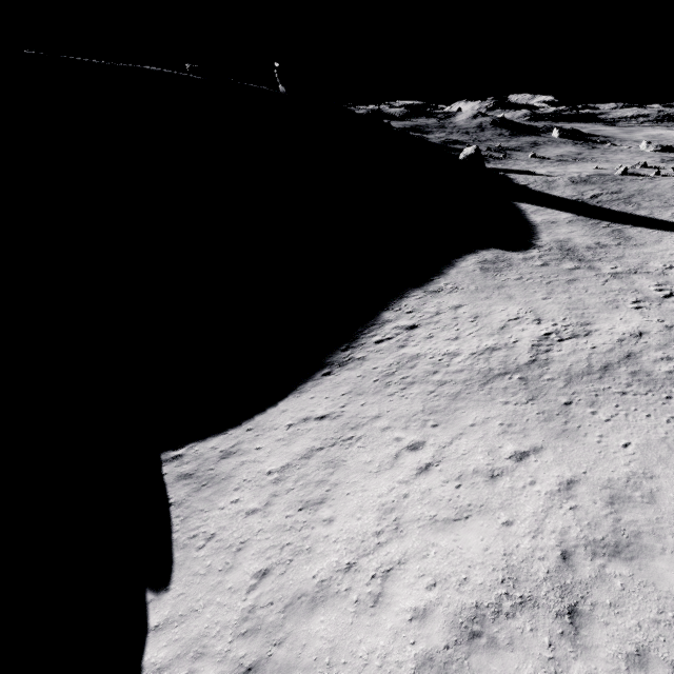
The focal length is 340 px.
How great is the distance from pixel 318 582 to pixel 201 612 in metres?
2.92

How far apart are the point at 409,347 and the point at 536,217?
31449 mm

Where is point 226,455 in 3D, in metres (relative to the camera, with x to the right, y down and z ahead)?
(-4.15, 4.47, 12.70)

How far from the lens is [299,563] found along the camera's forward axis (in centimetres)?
916

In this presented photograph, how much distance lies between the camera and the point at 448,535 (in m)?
9.36

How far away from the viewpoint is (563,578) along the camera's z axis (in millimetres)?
8109

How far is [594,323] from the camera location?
1802 centimetres

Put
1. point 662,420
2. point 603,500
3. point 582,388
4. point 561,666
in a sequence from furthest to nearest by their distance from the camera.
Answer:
point 582,388 → point 662,420 → point 603,500 → point 561,666

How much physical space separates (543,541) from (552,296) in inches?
663

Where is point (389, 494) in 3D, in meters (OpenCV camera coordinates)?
(1.66, 5.01, 10.73)

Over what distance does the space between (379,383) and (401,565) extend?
312 inches

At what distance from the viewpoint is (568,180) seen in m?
48.8

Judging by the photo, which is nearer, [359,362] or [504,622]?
[504,622]

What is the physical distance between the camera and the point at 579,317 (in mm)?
18750

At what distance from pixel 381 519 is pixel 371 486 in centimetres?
122

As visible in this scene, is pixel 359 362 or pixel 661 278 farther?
pixel 661 278

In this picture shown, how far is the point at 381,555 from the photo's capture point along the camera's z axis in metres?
9.12

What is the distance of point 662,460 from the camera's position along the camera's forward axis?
34.3ft

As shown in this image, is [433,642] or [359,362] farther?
[359,362]

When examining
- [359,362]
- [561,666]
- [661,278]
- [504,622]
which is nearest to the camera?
[561,666]

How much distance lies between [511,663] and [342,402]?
31.0 feet

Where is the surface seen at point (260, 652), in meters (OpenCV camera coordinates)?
(-1.71, 7.06, 7.55)

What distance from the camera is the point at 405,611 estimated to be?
26.0 ft
